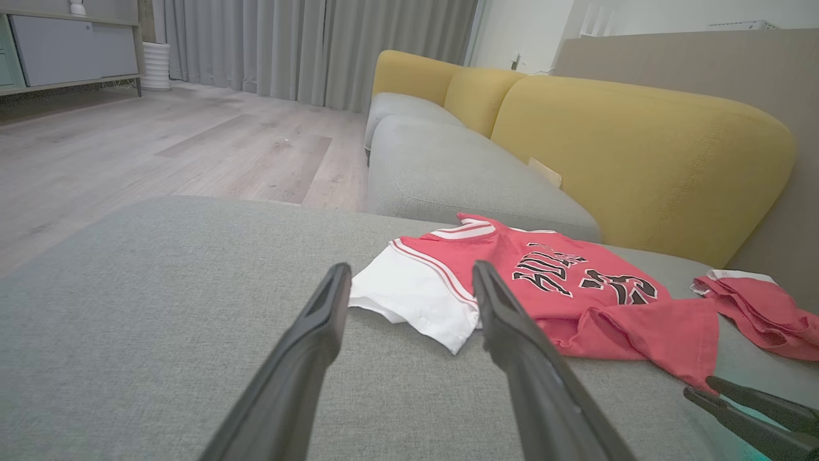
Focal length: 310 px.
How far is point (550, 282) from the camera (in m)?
0.339
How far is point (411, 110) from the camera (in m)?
1.823
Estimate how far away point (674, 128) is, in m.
0.682
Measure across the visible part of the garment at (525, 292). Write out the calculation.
Real size ~ 36.9 cm
Endpoints: (363, 270), (716, 319)
Size in the image = sqrt((716 - 363)**2 + (319 - 270)**2) = 356 px
